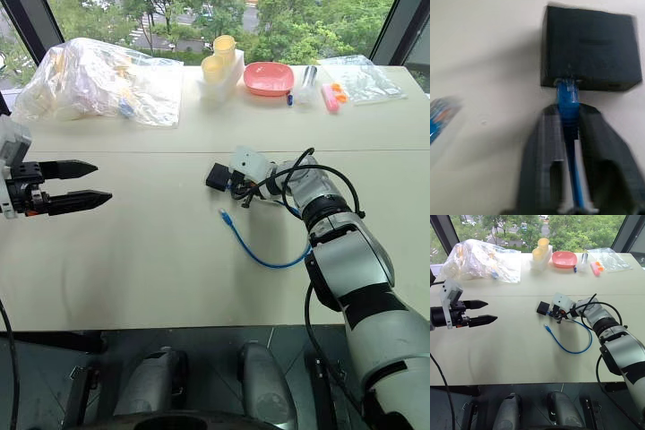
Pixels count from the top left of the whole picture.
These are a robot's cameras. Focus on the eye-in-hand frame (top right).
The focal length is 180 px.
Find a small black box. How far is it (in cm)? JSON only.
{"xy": [590, 46], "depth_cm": 9.5}
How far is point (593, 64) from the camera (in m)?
0.09
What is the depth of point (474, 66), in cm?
11.0
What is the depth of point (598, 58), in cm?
9.4
